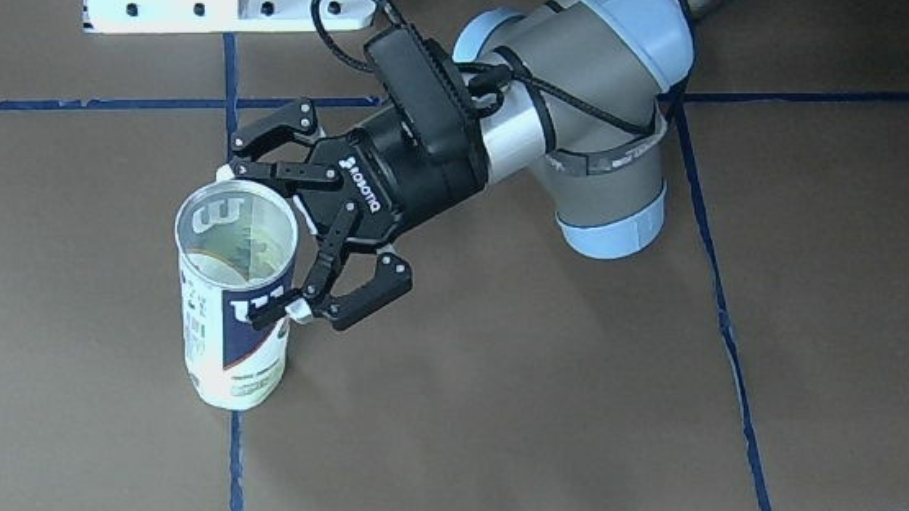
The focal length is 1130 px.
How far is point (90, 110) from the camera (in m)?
0.989
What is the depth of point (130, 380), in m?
0.883
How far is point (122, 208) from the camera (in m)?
0.952
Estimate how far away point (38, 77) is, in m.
1.003
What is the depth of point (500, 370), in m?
0.905
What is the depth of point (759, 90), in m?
1.028
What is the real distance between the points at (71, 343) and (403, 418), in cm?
26.8
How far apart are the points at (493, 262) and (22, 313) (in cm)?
38.8
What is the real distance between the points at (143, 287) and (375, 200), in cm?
27.5
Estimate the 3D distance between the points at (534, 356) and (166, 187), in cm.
33.9
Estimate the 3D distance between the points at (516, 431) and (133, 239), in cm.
34.9
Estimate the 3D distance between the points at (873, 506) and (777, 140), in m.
0.346
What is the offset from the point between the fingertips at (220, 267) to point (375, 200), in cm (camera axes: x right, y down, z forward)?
9.9, -4.1, -1.3
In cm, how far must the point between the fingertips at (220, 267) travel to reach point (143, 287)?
21.0
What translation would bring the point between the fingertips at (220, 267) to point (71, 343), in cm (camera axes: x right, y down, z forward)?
-13.1, 3.9, 16.7
